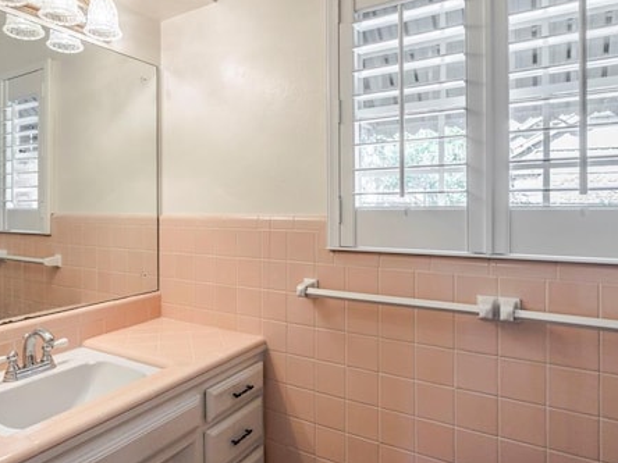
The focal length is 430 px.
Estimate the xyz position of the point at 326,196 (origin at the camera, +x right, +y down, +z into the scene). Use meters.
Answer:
(0.05, -0.12, 1.49)

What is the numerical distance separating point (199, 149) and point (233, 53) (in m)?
0.41

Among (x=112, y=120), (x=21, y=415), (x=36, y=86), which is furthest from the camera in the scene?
(x=112, y=120)

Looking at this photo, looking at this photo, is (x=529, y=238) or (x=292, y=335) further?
(x=292, y=335)

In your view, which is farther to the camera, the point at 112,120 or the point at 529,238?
the point at 112,120

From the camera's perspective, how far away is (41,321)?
1361 mm

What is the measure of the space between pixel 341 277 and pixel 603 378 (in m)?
0.73

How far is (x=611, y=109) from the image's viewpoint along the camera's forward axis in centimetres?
114

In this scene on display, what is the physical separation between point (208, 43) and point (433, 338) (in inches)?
55.1

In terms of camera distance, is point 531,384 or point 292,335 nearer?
point 531,384

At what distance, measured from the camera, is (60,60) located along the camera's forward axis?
57.4 inches

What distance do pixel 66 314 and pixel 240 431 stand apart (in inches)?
28.7

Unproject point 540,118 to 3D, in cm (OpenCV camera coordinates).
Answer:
(61, -30, 120)

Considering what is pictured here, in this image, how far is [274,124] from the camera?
5.15 feet

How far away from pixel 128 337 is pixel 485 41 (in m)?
1.54

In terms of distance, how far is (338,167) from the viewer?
1457 millimetres

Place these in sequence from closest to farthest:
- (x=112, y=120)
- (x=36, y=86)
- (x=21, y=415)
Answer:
(x=21, y=415)
(x=36, y=86)
(x=112, y=120)

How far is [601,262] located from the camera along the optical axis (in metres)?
1.16

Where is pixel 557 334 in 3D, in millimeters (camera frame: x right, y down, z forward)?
(654, 270, 1239)

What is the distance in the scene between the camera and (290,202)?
1.57 m

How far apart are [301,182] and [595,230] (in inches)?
33.5

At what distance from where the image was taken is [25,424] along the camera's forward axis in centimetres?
117

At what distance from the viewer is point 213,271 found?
172cm
